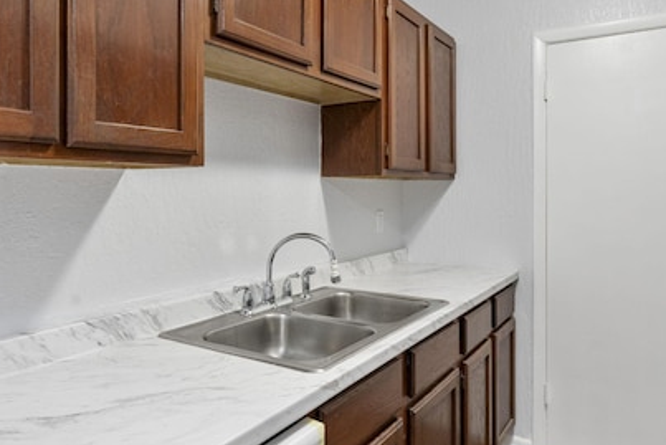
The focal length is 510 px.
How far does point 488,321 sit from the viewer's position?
2149 millimetres

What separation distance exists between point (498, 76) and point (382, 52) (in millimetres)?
862

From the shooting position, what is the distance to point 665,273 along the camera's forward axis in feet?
7.07

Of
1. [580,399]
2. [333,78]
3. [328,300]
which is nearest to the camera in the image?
[333,78]

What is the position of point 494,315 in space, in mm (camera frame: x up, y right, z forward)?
(-401, 708, 2224)

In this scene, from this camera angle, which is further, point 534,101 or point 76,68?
point 534,101

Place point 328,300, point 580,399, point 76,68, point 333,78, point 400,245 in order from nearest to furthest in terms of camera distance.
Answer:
1. point 76,68
2. point 333,78
3. point 328,300
4. point 580,399
5. point 400,245

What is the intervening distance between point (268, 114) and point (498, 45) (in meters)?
1.31

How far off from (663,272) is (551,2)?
1.33m

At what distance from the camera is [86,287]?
53.8 inches

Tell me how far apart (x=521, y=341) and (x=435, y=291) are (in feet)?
2.60

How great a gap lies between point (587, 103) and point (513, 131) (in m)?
0.35

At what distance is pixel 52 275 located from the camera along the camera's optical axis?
1.29m

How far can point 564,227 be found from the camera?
2.38 m

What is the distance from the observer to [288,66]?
1471 mm

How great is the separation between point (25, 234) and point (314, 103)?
4.14 feet

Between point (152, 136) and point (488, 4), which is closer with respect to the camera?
point (152, 136)

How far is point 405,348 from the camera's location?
142cm

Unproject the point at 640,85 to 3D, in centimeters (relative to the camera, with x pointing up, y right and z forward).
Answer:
(60, 134, 217)

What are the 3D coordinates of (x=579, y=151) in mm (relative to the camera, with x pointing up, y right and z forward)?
(330, 1139, 2320)

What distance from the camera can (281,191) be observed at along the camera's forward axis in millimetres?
2039

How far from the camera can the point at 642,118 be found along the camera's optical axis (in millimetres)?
2171

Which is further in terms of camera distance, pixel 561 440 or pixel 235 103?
pixel 561 440
